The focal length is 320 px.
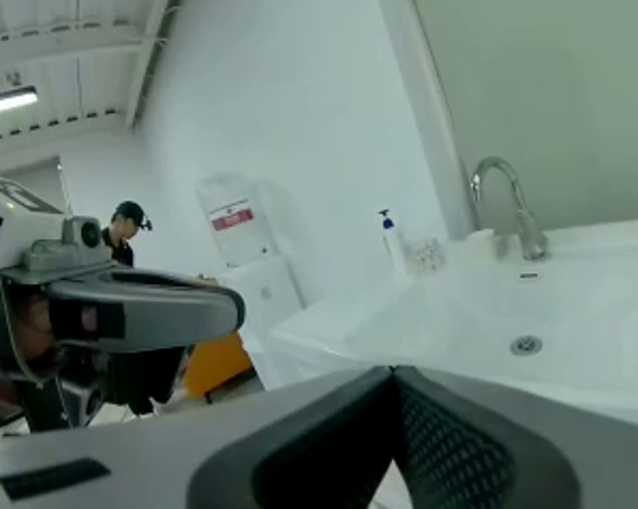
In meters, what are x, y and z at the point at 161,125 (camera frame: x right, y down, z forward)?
(-1.571, -1.200, 2.966)

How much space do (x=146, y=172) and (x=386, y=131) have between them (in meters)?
4.138

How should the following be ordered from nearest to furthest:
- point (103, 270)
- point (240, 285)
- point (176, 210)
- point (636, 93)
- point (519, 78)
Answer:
point (103, 270), point (636, 93), point (519, 78), point (240, 285), point (176, 210)

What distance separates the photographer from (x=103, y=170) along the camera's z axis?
12.437 feet

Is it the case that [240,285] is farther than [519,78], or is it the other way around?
[240,285]

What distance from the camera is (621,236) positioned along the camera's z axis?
0.481 m

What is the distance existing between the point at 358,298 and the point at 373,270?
358mm

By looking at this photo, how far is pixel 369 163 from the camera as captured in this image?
1.021 m

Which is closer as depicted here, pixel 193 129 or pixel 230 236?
pixel 230 236

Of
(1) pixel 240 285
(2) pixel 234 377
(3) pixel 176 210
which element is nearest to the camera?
(1) pixel 240 285

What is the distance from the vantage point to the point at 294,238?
1576mm

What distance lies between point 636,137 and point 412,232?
2.266ft

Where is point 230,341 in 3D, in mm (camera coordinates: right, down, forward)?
(-582, 560, 2131)

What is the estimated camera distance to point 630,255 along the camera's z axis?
0.441 metres

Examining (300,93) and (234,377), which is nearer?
(300,93)

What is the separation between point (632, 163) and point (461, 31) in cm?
61.5

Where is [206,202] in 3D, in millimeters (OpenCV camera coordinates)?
(-564, -250, 1613)

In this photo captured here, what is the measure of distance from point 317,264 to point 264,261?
0.306 meters

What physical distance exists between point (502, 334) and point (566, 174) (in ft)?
1.530

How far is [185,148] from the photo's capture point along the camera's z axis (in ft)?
8.218

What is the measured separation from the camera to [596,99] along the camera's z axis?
0.542 m

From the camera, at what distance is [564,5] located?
1.652 ft

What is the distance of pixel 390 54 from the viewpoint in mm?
804
